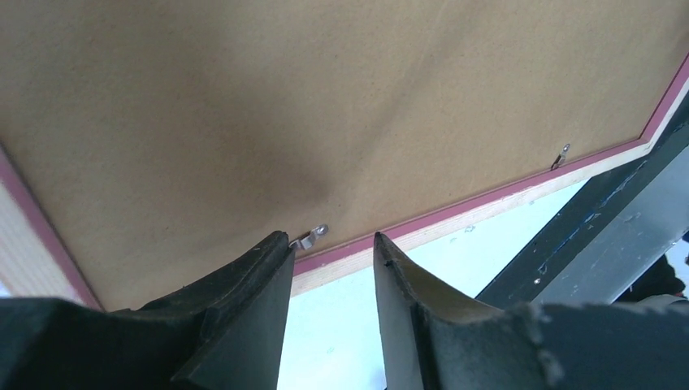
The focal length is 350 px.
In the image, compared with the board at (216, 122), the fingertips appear lower.
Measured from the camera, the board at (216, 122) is 0.124 m away.
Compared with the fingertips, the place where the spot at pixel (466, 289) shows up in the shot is lower.
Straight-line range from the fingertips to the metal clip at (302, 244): 0.031 m.
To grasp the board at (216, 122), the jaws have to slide left.
